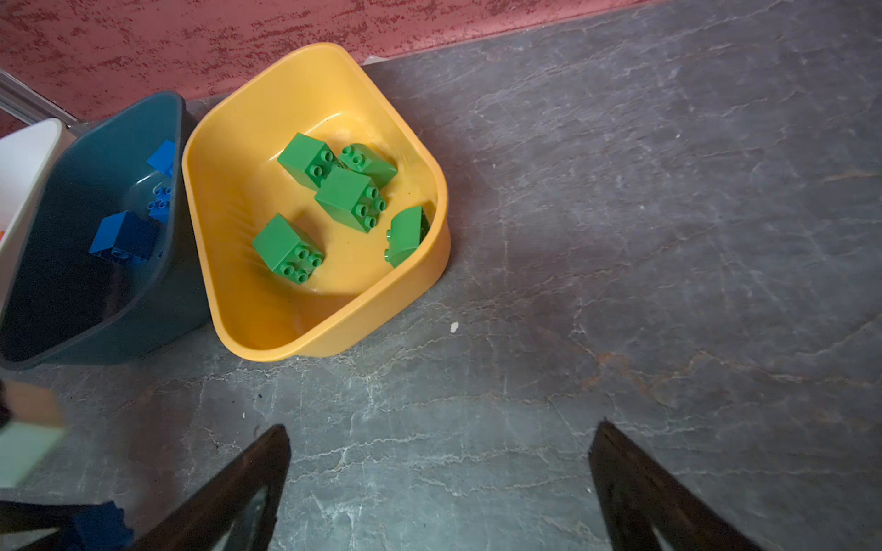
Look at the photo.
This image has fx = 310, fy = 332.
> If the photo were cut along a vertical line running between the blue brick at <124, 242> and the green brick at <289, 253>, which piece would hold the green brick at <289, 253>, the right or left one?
right
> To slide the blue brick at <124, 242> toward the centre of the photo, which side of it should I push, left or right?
left
